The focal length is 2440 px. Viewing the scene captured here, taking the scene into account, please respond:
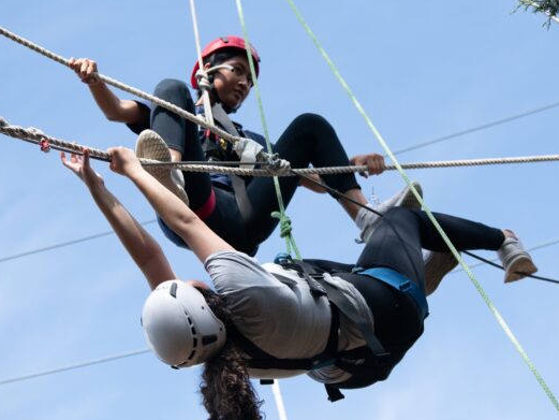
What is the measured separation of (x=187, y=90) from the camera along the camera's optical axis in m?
9.66

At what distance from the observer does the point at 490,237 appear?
9355mm

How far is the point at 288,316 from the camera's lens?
787 centimetres

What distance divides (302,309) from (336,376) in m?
0.91

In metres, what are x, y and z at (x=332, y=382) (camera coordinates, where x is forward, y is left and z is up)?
(8.89, -0.19, -0.63)

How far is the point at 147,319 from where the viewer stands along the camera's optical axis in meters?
7.87

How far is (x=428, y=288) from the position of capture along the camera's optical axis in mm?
9801

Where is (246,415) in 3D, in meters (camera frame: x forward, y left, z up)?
(7.85, 0.11, -0.66)

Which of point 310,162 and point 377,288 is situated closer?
point 377,288

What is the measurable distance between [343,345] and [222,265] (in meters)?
0.73

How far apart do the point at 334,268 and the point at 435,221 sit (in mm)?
412

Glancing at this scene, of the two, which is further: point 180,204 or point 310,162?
point 310,162

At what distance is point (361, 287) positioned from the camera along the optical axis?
8459mm

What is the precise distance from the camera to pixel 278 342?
796 cm

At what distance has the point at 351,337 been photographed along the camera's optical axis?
8.38 metres

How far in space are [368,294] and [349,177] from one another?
1703 mm

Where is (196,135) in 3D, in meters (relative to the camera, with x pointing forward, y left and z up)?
(9.60, 0.32, 0.29)

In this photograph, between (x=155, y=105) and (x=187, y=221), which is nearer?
(x=187, y=221)

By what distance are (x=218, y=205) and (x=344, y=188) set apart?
22.6 inches

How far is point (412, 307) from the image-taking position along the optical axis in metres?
8.60

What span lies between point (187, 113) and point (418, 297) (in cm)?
125
